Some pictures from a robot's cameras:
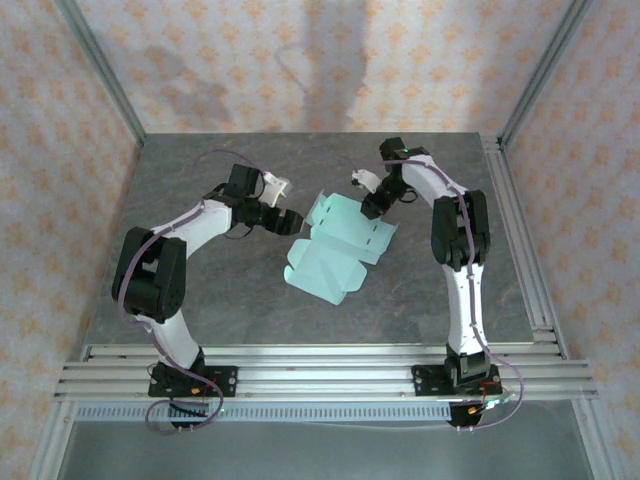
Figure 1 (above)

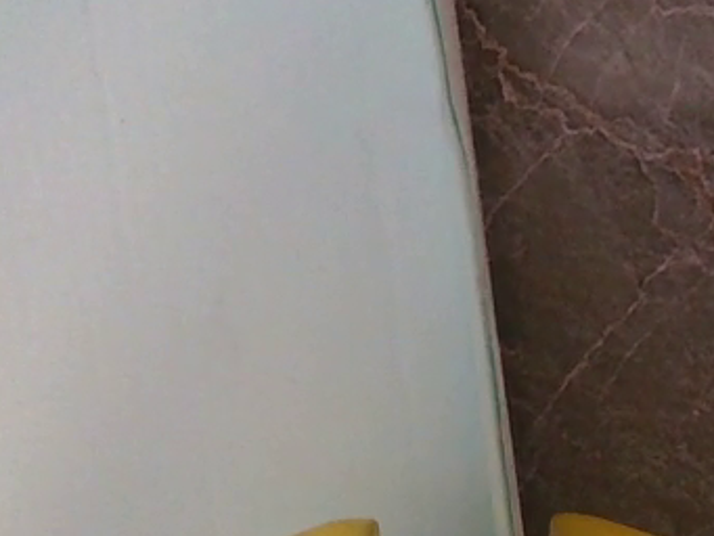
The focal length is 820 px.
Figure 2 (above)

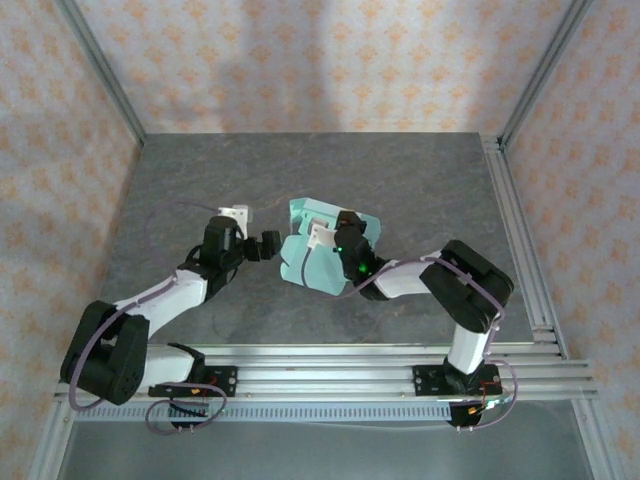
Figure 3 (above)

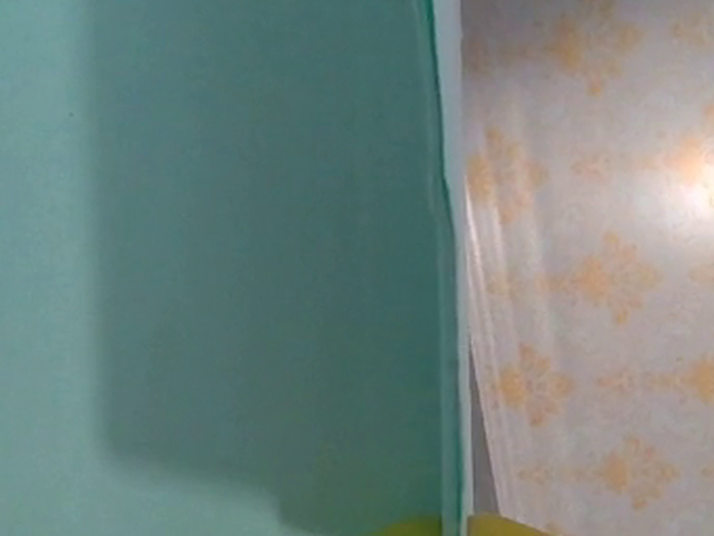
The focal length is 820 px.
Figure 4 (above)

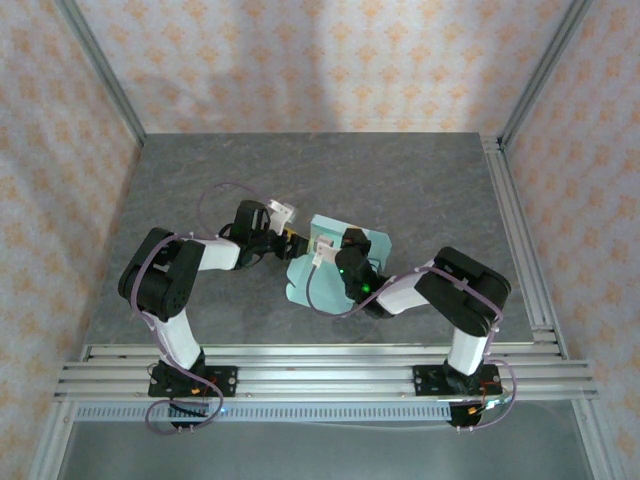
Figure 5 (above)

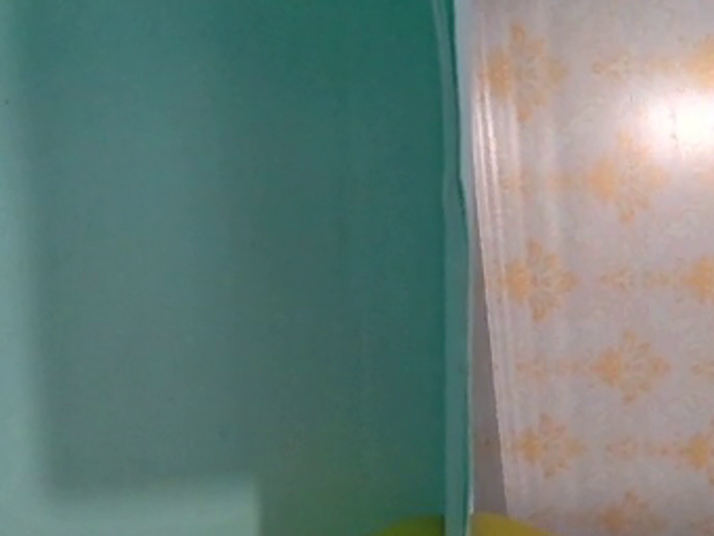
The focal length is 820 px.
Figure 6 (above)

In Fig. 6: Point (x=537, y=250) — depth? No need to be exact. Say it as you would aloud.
Fifty-four centimetres
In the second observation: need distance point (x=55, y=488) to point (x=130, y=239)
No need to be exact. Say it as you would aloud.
Four centimetres
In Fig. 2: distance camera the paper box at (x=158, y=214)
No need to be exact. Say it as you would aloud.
Thirteen centimetres
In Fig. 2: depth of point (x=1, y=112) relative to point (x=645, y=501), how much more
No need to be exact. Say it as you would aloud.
Three centimetres
